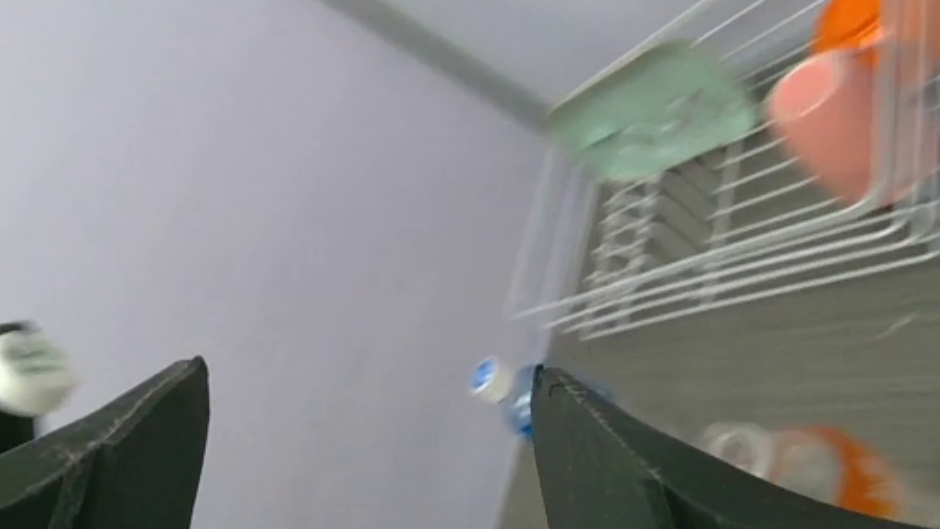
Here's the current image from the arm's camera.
**Question:** In a coordinate system for this image where y increases upward, would the white cap near <19, 373> get a higher y value than the bottle near <823, 465>?
**Answer:** yes

**Question:** Which edge of the photo, right or left, is the bottle near <823, 465> nearer to?
**Answer:** right

**Question:** For someone opposite the camera, to bring the white cap near <19, 373> closer to the bottle near <823, 465>, should I say move it to your left or right?
**Answer:** left

**Question:** Shifting the gripper to the camera's right: is that moving closer to the white cap near <19, 373>?
**Answer:** no

**Question:** Towing the white cap near <19, 373> and the bottle near <823, 465> away from the lens together, is the white cap near <19, 373> the trailing one?
**Answer:** yes

**Question:** Ranking the objects by how close they appear to the image's bottom edge, closest first, does the bottle near <823, 465> rank above the white cap near <19, 373>?
**Answer:** yes

